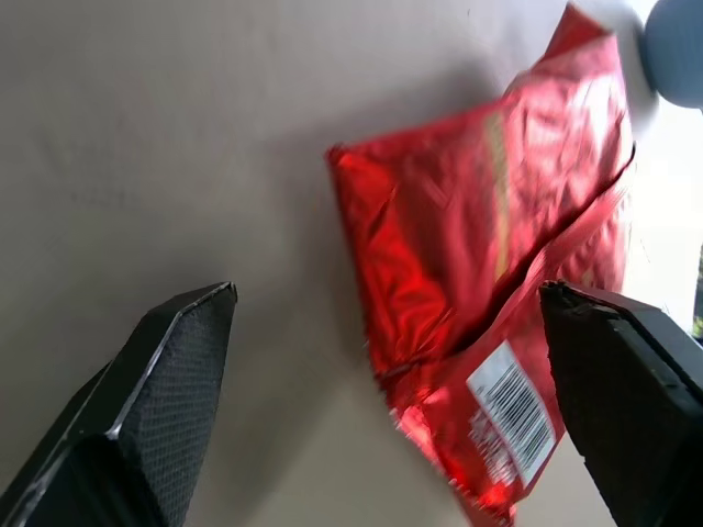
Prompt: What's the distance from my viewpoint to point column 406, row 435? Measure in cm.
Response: That's 13 cm.

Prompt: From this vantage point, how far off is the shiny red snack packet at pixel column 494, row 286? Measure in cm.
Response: 12 cm, roughly.

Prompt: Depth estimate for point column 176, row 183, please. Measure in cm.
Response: 10 cm.

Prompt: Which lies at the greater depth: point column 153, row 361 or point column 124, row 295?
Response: The more distant is point column 124, row 295.

